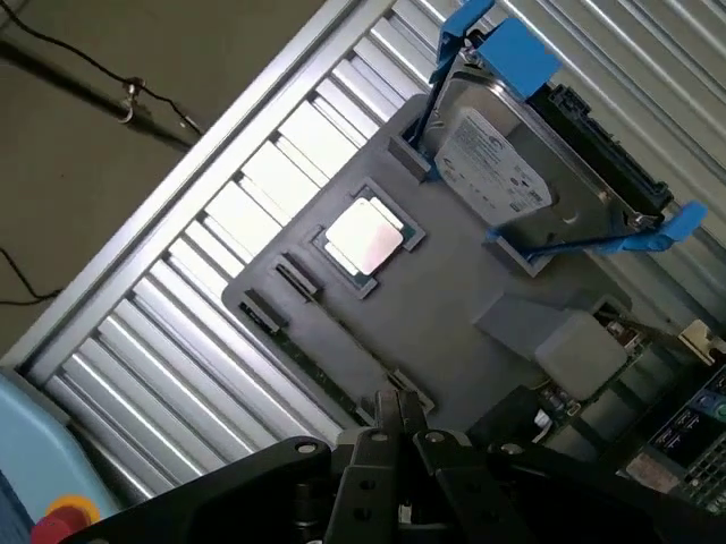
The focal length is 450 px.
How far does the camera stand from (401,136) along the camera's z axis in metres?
0.277

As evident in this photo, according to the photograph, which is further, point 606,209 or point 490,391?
point 490,391

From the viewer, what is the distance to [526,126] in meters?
0.171

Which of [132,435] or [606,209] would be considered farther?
[132,435]

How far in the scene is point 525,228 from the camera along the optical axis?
255mm

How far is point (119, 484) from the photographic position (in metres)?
0.334

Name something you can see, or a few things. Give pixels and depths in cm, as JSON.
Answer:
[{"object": "ram", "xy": [310, 358], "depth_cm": 32.0}]

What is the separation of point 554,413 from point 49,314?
0.355m

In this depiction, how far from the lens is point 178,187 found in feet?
1.067

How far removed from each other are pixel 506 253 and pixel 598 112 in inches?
5.28

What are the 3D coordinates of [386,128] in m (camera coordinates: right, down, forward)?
(0.017, -0.105, 0.316)

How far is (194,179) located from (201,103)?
0.967 metres

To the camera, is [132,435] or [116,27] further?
[116,27]

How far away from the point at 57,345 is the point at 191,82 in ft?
3.392

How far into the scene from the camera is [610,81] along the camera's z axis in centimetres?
31.7

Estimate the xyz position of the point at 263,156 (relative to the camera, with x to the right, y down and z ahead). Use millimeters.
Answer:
(-72, -87, 324)

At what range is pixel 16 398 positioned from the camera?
11.72 inches

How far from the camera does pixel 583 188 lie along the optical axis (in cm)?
17.5
